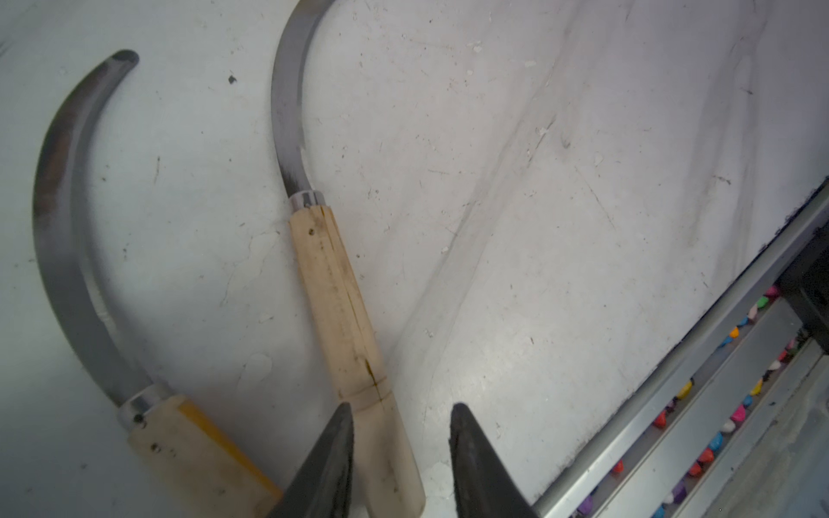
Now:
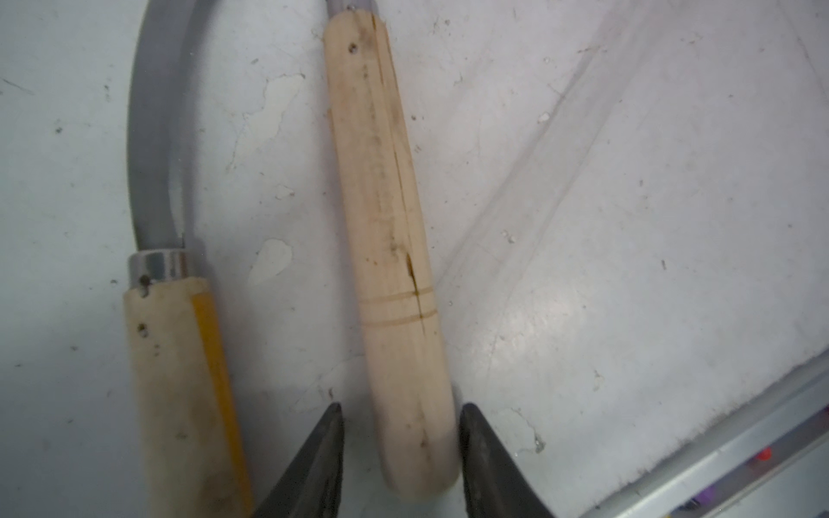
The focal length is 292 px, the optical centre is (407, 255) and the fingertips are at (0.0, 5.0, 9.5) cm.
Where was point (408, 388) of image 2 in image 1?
[379, 452]
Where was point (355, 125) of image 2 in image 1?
[319, 280]
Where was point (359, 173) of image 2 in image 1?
[326, 312]
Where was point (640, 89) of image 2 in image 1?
[503, 226]
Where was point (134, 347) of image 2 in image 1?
[152, 462]
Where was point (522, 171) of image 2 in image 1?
[434, 286]
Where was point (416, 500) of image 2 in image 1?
out of view
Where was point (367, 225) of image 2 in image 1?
[336, 346]
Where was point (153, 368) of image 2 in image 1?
[177, 464]
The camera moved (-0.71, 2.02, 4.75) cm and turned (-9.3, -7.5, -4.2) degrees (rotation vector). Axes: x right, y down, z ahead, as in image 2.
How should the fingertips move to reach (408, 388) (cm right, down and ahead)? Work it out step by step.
Match in image 1: (379, 452)
Lens distortion: small, but non-square pixels can throw off triangulation
Estimated depth ≈ 8.1 cm
Right of the camera ≈ 0.0 cm
Down from the camera ≈ 3.5 cm
From the fingertips = (right, down, depth) − fingertips = (0.0, 3.5, 8.1) − (0.0, 5.0, 9.5) = (0.0, -1.5, -1.4) cm
Is that point where the fingertips would close? no
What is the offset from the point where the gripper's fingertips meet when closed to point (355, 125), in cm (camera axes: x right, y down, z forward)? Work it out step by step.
Match in image 1: (319, 280)
Lens distortion: small, but non-square pixels can throw off triangulation
Estimated depth ≈ 8.2 cm
Right of the camera ≈ -1.5 cm
Down from the camera ≈ -3.4 cm
From the fingertips = (right, down, depth) − fingertips = (-1.5, -3.4, 8.2) − (0.0, 5.0, 9.5) = (-1.5, -8.4, -1.3) cm
Is that point where the fingertips would close? no
